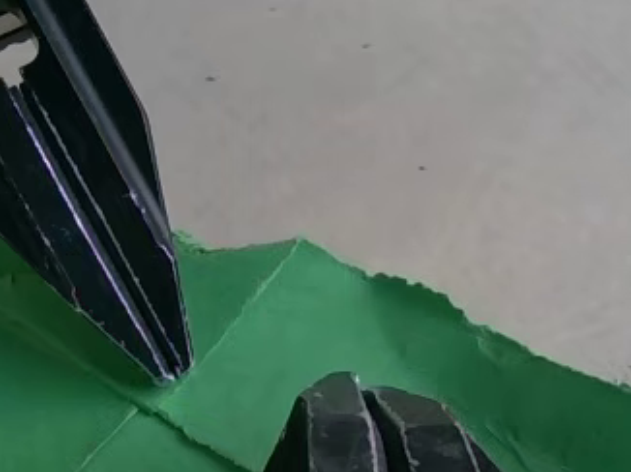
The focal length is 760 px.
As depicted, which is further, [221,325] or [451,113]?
[451,113]

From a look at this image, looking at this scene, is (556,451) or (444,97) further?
(444,97)

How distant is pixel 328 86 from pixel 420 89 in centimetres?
2.1

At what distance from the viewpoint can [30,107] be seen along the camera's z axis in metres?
0.118

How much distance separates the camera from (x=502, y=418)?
0.381 feet

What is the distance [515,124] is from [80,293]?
100 mm

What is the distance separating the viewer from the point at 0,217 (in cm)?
11.5

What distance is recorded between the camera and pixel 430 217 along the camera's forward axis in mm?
150

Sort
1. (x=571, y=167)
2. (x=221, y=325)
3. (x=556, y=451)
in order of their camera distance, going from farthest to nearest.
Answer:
(x=571, y=167), (x=221, y=325), (x=556, y=451)

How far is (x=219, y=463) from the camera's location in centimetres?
11.6

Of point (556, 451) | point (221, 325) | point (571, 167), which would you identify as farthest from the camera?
point (571, 167)

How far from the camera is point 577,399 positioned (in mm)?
111

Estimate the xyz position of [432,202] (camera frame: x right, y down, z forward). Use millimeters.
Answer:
(23, -6, 153)

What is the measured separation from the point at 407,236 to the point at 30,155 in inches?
2.73

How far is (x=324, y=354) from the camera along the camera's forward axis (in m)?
0.128

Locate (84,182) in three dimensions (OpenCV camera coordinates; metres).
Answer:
(-0.036, -0.008, 0.119)

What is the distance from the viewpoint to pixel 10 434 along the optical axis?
0.121 metres

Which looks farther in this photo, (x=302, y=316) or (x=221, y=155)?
(x=221, y=155)

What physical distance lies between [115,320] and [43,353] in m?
0.023

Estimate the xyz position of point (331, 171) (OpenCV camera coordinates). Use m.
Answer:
(0.003, -0.013, 0.159)

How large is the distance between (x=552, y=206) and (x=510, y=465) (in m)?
0.059

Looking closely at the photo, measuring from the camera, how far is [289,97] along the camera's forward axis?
0.175m
